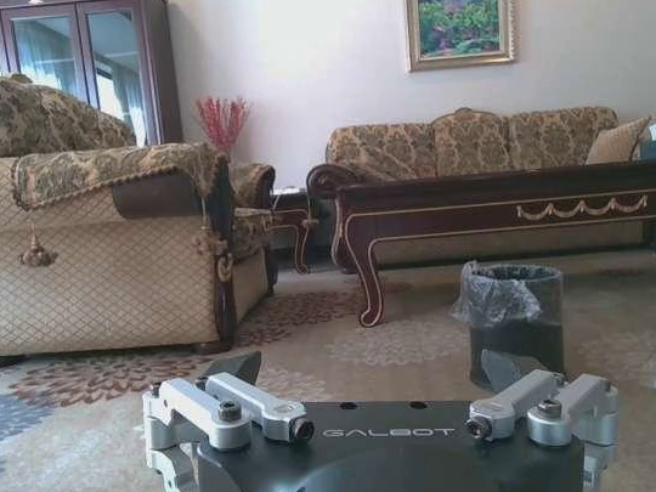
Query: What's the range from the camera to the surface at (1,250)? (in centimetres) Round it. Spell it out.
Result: One hundred fifty-two centimetres.
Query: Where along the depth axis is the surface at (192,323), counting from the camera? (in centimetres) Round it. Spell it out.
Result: One hundred fifty-one centimetres.
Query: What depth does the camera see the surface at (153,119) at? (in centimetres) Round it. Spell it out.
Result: Three hundred thirty-five centimetres.
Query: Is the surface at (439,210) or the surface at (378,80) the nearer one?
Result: The surface at (439,210).
